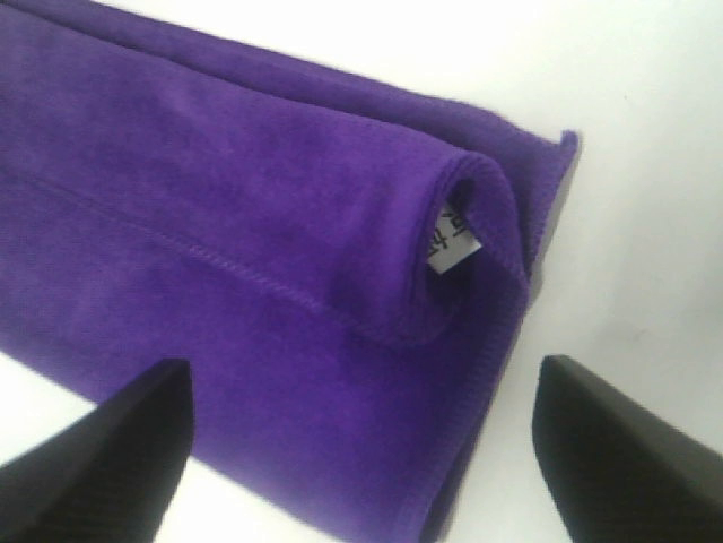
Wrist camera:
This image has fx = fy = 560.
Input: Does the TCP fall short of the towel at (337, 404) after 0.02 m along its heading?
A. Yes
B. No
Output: A
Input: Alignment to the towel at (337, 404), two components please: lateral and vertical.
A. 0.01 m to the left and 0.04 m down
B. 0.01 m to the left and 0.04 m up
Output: A
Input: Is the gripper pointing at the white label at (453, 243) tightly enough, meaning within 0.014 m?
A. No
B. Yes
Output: A
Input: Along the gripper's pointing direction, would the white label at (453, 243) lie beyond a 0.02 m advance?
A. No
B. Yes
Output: B
